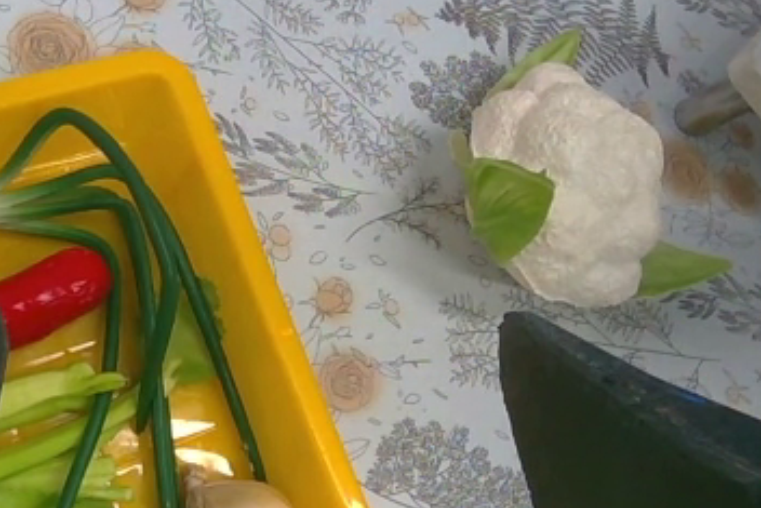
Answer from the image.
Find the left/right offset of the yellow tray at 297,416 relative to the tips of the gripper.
16 mm right to line up with the yellow tray at 297,416.

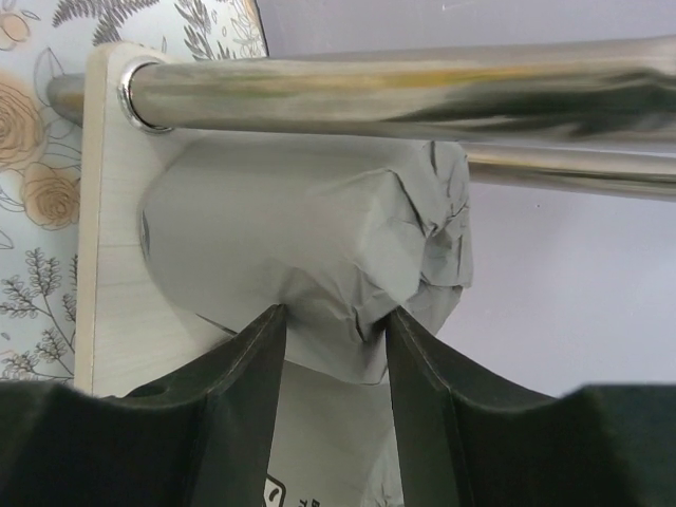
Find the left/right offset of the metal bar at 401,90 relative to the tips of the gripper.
17 mm right to line up with the metal bar at 401,90.

